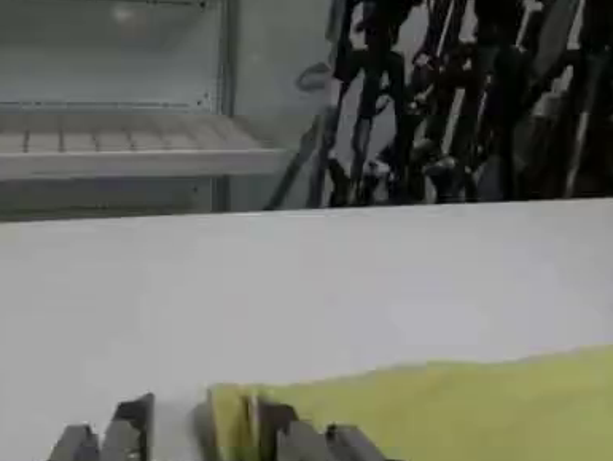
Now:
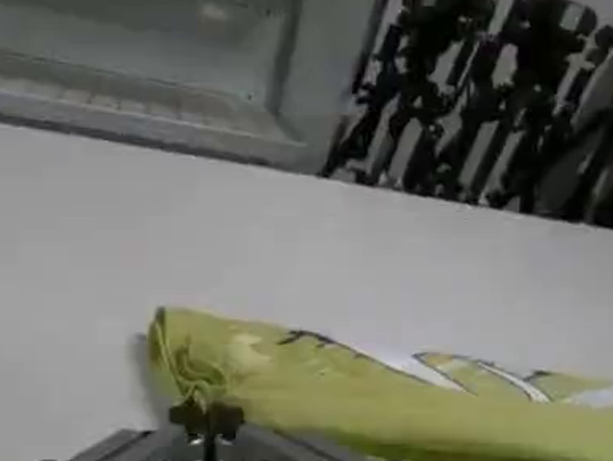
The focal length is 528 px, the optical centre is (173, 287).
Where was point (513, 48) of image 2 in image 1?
[472, 2]
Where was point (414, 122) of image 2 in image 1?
[388, 100]
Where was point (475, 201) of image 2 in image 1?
[459, 171]
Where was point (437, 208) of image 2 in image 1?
[499, 220]
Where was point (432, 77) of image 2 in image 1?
[397, 48]
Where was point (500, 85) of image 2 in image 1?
[464, 43]
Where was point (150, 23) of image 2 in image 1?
[72, 40]
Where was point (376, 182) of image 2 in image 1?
[360, 180]
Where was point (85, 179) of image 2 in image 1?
[70, 307]
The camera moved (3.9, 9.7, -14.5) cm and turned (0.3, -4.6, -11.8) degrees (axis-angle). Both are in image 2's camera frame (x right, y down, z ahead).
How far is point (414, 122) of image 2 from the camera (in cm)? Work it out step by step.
In image 1: (388, 100)
Lens distortion: small
Corrected for the turn = (388, 100) rotated by (-0.3, 4.6, 11.8) degrees = (474, 150)
Shift in x = 474 − 414 = 60 px
Pixels from centre = 474 − 173 = 301 px
Depth = (focal length × move right − pixels from centre × move ahead) ÷ shift = (528 × 3.9 − 301 × (-14.5)) ÷ 60 = (2059.2 − (-4364.5)) ÷ 60 = 6423.7 ÷ 60 = 107.1 cm
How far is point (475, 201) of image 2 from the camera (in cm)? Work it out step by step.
In image 1: (459, 171)
Lens distortion: small
Corrected for the turn = (459, 171) rotated by (-0.3, 4.6, 11.8) degrees = (535, 237)
Shift in x = 535 − 475 = 60 px
Pixels from centre = 535 − 173 = 362 px
Depth = (focal length × move right − pixels from centre × move ahead) ÷ shift = (528 × 3.9 − 362 × (-14.5)) ÷ 60 = (2059.2 − (-5249)) ÷ 60 = 7308.2 ÷ 60 = 121.8 cm
